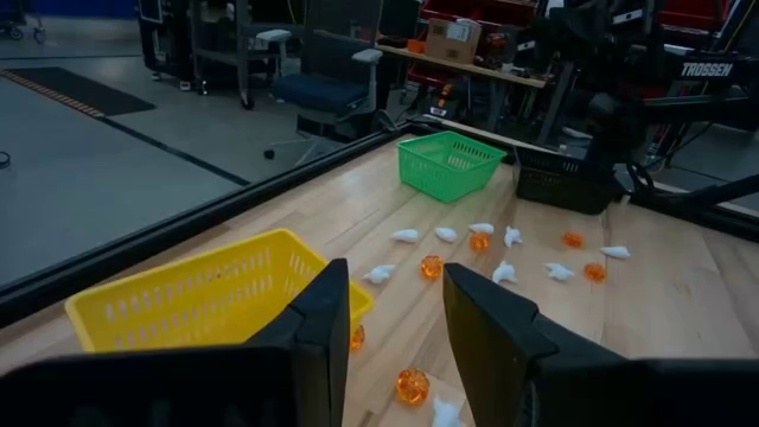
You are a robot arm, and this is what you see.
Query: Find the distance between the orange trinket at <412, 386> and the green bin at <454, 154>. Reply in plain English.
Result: That's roughly 459 mm.
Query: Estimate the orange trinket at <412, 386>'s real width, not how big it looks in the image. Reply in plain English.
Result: Something like 22 mm.
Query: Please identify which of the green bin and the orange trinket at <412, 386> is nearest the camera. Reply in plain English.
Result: I'd say the orange trinket.
